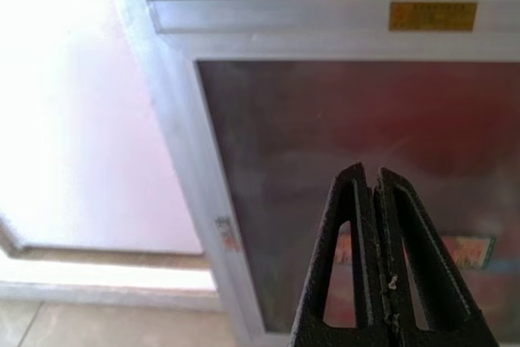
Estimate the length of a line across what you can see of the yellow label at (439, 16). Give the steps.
Physical span ≈ 8.9 cm
Edge pixels: (389, 16), (474, 16)
Span in pixels = 474 - 389 = 85 px
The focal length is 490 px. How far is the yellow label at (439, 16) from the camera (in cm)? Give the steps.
Distance = focal length * physical span / span in pixels = 490 * 8.9 / 85 = 51.3 cm
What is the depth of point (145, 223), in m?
1.162
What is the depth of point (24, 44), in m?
0.834
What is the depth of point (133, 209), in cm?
112.7
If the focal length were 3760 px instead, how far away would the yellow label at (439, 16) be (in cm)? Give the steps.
Distance = focal length * physical span / span in pixels = 3760 * 8.9 / 85 = 393.7 cm
